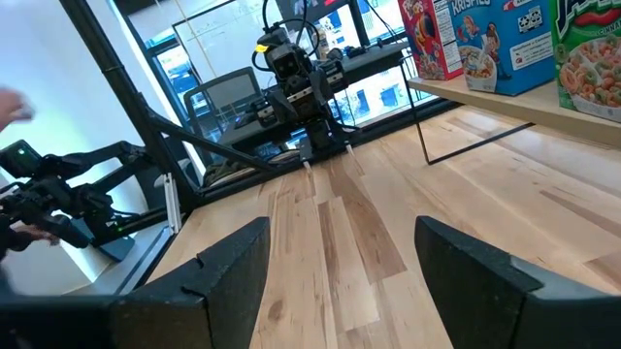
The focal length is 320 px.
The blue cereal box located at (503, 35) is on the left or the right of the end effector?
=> right
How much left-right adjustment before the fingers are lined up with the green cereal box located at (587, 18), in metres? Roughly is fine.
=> right by 0.13 metres
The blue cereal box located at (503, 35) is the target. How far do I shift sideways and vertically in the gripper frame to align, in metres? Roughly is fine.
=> right by 0.13 metres, then up by 0.07 metres
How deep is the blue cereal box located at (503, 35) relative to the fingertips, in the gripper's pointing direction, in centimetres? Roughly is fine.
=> 17 centimetres
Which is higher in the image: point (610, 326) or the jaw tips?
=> the jaw tips
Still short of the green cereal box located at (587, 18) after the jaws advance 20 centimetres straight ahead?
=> no
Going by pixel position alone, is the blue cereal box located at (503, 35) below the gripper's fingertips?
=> no
